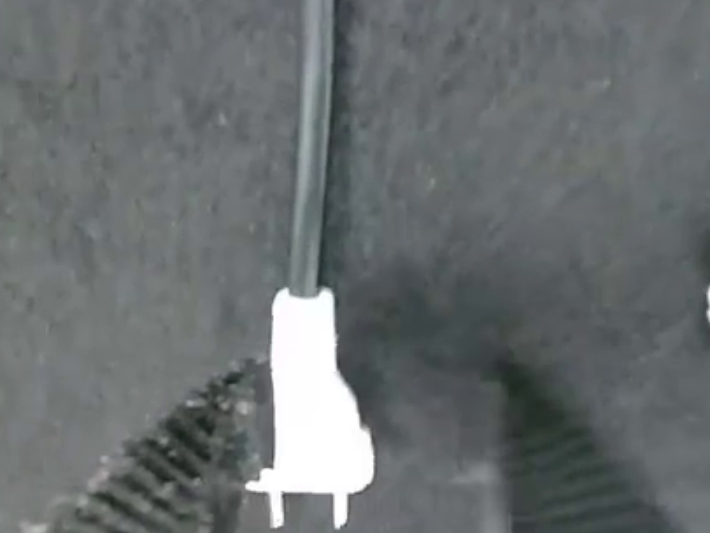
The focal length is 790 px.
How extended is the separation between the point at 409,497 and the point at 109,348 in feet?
0.218

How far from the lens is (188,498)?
9.7 centimetres

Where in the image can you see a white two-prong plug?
[312, 423]

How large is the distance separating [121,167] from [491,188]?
0.061m

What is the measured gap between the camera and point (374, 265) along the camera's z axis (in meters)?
0.140

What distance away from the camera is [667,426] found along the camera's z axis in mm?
157

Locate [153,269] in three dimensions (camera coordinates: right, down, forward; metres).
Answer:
(-0.036, 0.000, 0.141)

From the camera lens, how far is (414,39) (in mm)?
121

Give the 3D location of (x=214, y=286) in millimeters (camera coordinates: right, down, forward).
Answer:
(-25, 4, 143)

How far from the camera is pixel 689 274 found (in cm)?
14.0

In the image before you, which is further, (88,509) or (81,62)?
(81,62)

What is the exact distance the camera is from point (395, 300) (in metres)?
0.144

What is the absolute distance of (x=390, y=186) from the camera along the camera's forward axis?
0.436 feet

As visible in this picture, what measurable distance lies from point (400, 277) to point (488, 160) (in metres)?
0.026

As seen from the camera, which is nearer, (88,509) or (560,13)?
(88,509)

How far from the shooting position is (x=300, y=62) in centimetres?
12.2

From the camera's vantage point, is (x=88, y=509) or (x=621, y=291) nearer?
(x=88, y=509)

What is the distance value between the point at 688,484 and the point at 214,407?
0.341 ft
